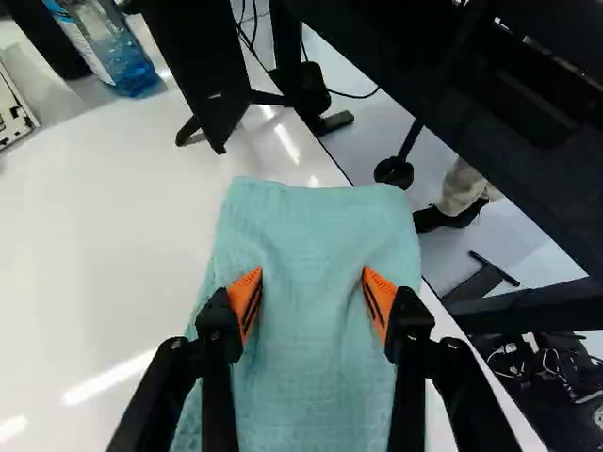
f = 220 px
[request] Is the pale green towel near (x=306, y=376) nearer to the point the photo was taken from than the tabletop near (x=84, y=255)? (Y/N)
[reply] Y
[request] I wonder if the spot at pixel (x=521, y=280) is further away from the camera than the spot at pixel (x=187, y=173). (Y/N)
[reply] Y
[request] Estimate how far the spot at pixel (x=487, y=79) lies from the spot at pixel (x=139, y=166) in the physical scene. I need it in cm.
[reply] roughly 36.8 cm
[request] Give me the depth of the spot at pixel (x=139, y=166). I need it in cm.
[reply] roughly 25.8 cm
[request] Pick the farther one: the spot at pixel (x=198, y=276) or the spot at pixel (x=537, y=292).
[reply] the spot at pixel (x=537, y=292)
